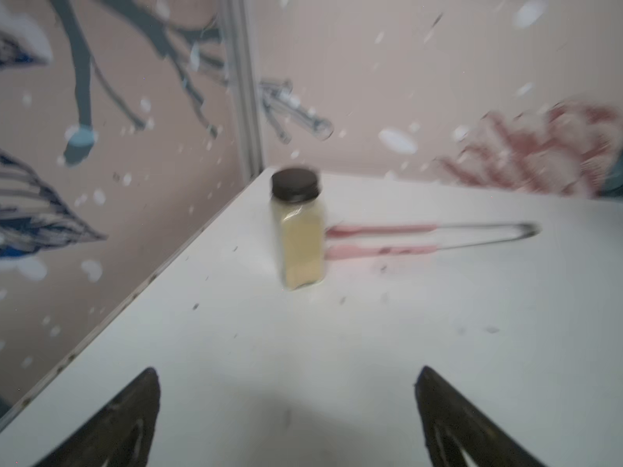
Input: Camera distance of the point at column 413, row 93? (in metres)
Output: 0.423m
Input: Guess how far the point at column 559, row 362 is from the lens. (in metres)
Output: 0.212m
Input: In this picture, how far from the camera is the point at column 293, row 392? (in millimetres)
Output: 189mm
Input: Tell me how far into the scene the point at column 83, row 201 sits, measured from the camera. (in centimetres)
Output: 25.1cm
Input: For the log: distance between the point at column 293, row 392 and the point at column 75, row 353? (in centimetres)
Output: 25.2cm
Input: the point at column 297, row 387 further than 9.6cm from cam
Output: yes
